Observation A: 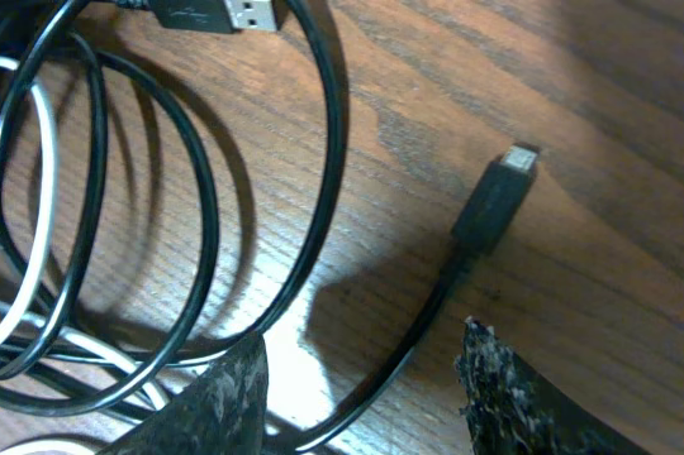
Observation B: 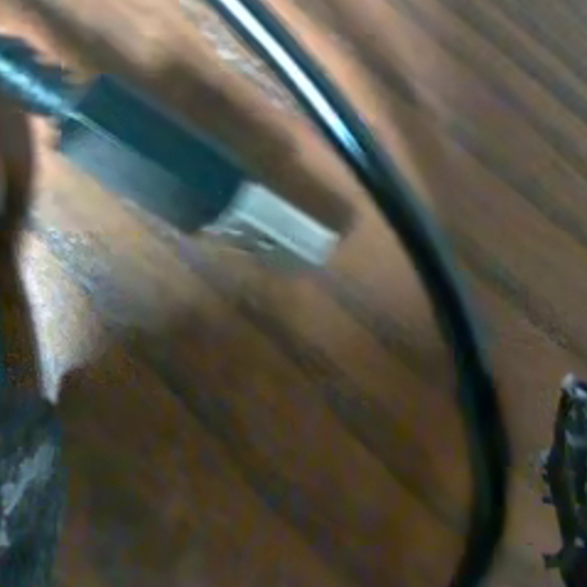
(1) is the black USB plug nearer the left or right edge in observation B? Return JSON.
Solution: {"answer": "left"}
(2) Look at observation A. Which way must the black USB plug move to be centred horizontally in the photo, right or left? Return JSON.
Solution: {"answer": "left"}
